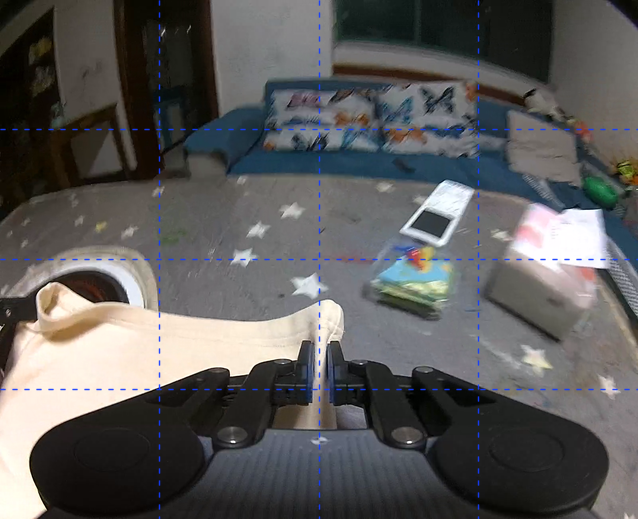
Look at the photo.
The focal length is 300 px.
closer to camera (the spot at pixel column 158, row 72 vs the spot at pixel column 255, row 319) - the spot at pixel column 255, row 319
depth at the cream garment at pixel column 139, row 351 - 16.8 cm
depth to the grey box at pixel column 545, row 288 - 17.9 cm
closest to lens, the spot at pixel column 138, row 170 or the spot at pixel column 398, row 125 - the spot at pixel column 398, row 125
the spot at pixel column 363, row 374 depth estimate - 9.5 cm
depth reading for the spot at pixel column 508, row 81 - 169.2 cm
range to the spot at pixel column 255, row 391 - 7.4 cm
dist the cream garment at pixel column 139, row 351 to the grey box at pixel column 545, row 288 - 29.8 cm
